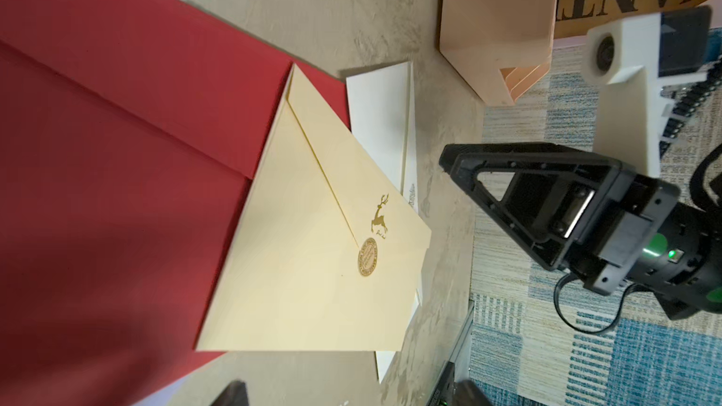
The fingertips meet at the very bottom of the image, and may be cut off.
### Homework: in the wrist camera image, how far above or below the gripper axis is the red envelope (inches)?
up by 3

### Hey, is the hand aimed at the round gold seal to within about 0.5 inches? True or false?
False.

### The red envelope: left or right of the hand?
left

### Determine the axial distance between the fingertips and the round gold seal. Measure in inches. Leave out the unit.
5

